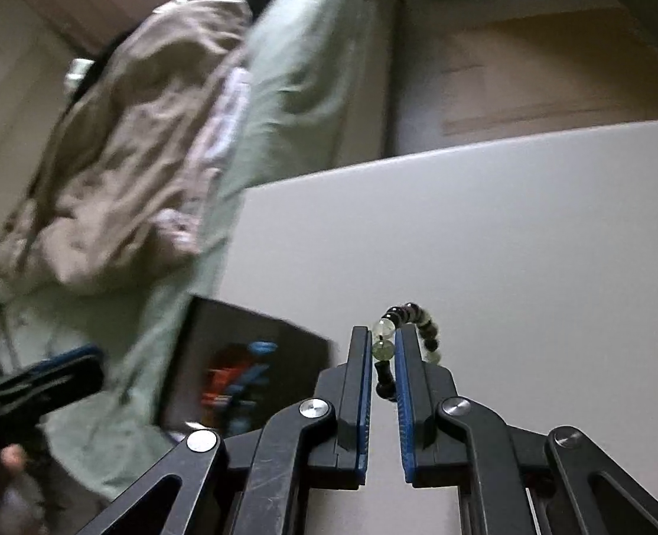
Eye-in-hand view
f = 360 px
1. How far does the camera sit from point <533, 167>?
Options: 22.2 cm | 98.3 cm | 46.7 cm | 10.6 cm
22.2 cm
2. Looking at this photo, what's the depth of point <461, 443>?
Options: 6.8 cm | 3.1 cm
6.8 cm
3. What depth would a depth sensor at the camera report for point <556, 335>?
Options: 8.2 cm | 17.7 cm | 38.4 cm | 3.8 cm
17.7 cm
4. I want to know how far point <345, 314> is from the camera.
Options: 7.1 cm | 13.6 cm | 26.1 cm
26.1 cm
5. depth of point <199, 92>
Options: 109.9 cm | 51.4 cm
51.4 cm
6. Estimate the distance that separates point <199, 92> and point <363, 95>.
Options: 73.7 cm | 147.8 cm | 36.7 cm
36.7 cm
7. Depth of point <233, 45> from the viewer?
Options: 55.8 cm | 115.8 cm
55.8 cm
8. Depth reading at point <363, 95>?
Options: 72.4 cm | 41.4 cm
72.4 cm
